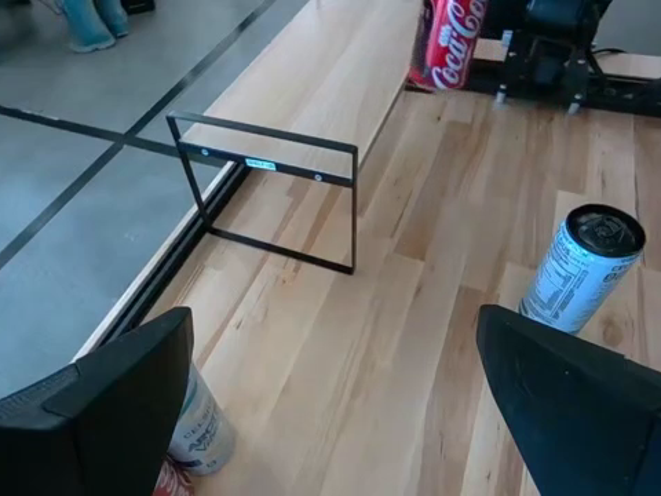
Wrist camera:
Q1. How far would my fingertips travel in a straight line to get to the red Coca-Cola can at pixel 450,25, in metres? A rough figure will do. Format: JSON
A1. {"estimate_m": 0.45}

